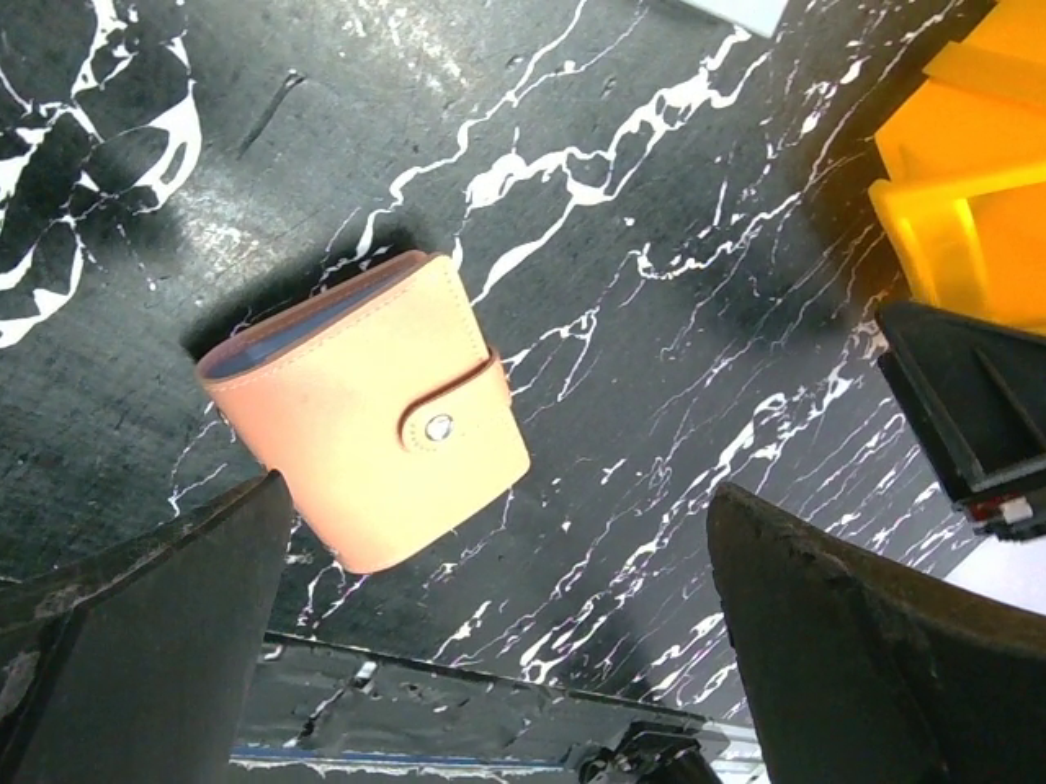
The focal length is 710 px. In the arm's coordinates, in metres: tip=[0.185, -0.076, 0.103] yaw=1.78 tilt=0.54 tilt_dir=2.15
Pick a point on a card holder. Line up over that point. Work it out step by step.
Card holder: pixel (360, 392)
Spot straight below the gripper: (375, 325)
Gap right in the picture ≈ -0.007 m
Gap up in the picture ≈ -0.021 m
Picture right, in the arm's axes = (cos(yaw), sin(yaw)) = (cos(1.78), sin(1.78)) = (-0.208, 0.978)
Picture up, in the arm's axes = (-sin(yaw), cos(yaw)) = (-0.978, -0.208)
Move = gap right · picture right + gap up · picture up = -0.007 · (-0.208, 0.978) + (-0.021) · (-0.978, -0.208) = (0.022, -0.002) m
Target = tip + move = (0.185, -0.076) + (0.022, -0.002) = (0.207, -0.078) m
Length of the move = √(0.022² + (-0.002)²) = 0.022 m
Already lined up (within 0.02 m)? 0.022 ≥ 0.02, so no
